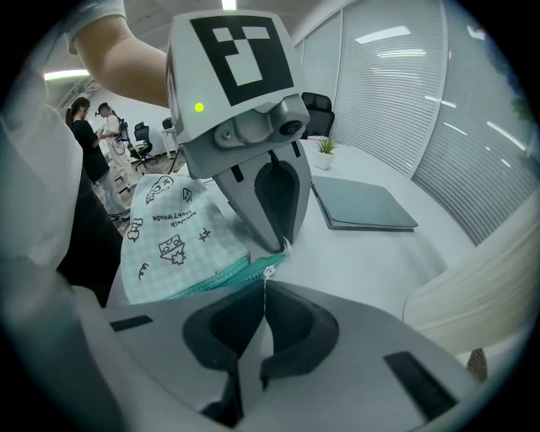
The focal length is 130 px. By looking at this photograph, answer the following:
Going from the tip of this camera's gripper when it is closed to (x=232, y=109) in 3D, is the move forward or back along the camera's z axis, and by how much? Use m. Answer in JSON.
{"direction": "back", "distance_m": 0.039}

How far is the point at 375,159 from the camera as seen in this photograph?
0.56 metres

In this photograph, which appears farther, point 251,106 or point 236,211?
point 236,211

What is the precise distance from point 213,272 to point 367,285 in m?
0.16

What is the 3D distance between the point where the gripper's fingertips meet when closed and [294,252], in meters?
0.05

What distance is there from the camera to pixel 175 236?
10.9 cm

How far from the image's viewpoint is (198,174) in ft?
0.33

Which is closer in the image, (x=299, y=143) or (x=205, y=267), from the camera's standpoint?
(x=205, y=267)

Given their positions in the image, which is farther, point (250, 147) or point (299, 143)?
point (299, 143)

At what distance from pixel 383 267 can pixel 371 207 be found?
0.387ft

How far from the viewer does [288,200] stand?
0.14 metres

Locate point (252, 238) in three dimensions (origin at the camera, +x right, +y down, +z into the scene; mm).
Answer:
(-19, 28, 156)

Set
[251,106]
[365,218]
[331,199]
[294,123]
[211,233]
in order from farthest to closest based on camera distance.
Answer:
1. [331,199]
2. [365,218]
3. [211,233]
4. [294,123]
5. [251,106]

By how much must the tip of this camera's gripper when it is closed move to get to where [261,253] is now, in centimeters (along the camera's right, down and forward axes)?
(0.0, -1.0, 3.5)

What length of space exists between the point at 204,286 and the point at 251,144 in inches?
5.18

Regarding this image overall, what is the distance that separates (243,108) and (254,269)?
0.427 feet

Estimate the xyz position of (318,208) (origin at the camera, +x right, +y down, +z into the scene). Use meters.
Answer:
(0.084, -0.012, 0.206)

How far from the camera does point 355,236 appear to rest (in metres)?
0.16

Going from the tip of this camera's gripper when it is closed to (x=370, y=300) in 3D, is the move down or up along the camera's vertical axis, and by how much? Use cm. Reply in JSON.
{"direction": "down", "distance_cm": 3.7}

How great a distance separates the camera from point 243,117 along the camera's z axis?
92mm

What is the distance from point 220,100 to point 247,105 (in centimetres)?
1.9

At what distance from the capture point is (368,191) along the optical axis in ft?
0.79

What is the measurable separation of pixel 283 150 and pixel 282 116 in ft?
0.11

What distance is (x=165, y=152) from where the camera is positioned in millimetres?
2372

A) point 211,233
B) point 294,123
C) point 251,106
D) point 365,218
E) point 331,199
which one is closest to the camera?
point 251,106

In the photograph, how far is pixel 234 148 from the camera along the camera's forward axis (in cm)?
10.3

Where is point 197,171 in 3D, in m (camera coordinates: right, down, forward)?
(-0.061, -0.038, 0.099)
